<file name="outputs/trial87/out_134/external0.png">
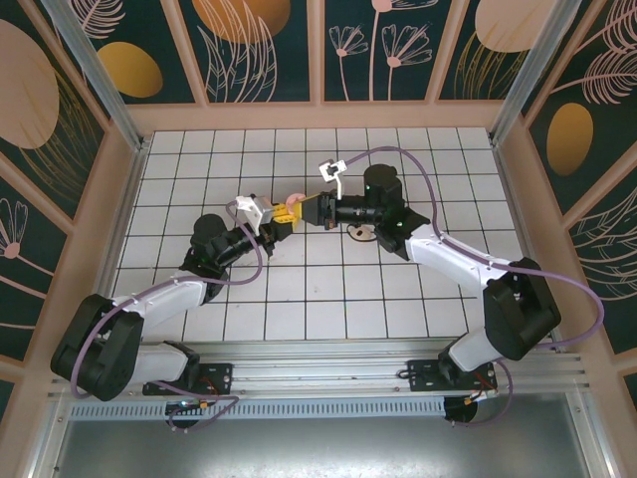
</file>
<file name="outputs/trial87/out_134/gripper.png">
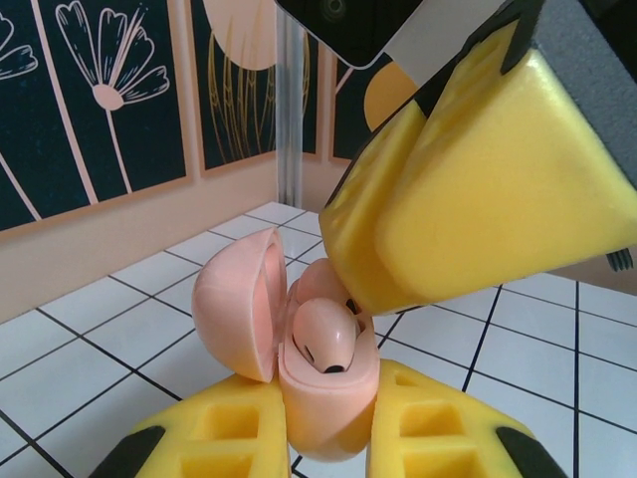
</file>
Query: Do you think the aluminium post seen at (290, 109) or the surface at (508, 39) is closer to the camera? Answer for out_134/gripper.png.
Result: The surface at (508, 39)
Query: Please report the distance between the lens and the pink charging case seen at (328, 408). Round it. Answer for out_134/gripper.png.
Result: 7 centimetres
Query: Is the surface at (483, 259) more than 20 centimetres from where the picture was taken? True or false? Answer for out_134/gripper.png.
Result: False
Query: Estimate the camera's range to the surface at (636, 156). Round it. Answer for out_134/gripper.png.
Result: 6 centimetres
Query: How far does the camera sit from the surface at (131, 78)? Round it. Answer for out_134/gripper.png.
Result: 54 centimetres
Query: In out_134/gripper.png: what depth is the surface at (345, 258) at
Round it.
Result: 8 centimetres
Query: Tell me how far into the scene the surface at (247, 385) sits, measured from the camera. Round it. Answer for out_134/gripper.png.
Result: 7 centimetres
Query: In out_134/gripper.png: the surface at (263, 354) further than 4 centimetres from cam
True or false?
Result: True
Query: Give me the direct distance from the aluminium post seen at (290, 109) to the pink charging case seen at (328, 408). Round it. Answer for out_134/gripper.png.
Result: 82 centimetres
